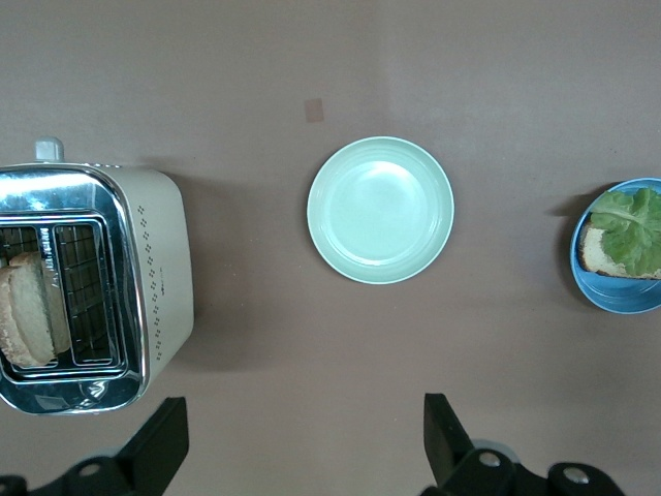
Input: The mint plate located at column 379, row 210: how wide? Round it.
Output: Approximately 20cm
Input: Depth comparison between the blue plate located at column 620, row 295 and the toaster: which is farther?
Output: The blue plate
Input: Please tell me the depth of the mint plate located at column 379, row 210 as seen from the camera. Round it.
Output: Approximately 56cm
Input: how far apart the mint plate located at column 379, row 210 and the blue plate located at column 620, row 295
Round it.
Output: Approximately 39cm
